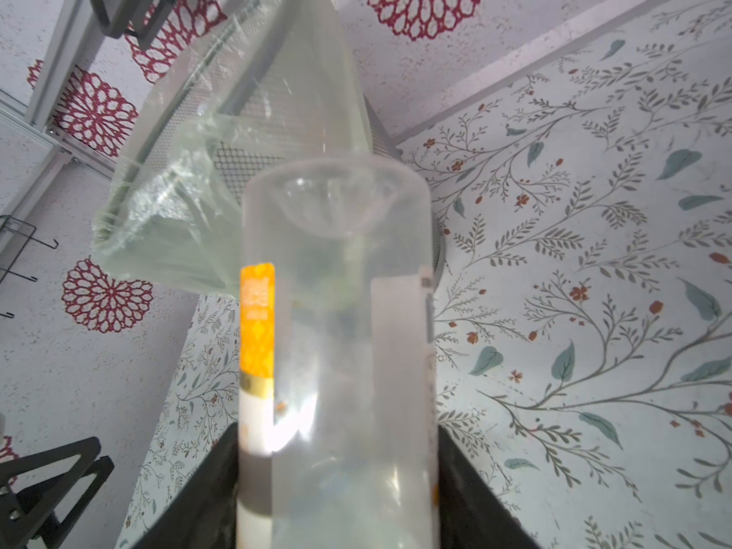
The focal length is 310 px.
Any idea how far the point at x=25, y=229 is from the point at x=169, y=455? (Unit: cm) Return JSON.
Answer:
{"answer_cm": 48.5}
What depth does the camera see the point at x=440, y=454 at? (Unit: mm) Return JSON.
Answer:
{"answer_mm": 81}
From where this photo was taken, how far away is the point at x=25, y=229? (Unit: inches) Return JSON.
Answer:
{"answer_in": 20.5}
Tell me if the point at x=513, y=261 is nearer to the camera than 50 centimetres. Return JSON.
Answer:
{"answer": true}
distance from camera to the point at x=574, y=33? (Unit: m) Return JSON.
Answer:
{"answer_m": 0.410}
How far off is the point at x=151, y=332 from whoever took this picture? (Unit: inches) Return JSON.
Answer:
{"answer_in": 27.3}
